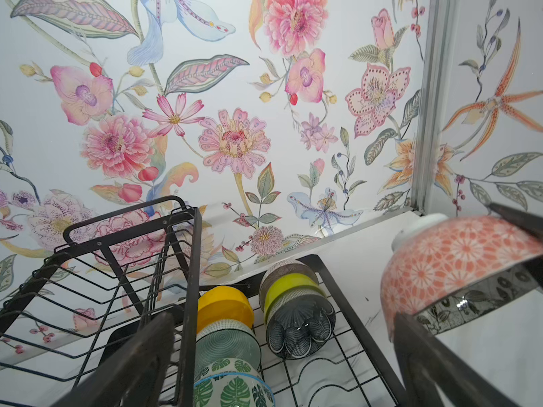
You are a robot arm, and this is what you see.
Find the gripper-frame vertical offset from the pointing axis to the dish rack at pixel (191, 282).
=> 82 millimeters down
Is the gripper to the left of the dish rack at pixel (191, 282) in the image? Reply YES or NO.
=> NO
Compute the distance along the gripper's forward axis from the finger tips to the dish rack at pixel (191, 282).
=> About 107 millimeters
